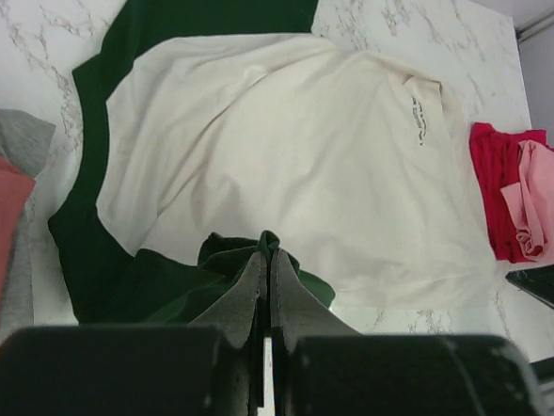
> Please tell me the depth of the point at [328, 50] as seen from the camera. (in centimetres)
55.4
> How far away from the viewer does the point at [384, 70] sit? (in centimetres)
59.4
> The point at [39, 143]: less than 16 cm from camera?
No.
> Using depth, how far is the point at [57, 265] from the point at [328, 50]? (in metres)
0.459
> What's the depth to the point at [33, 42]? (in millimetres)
375
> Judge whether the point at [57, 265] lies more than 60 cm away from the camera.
No.
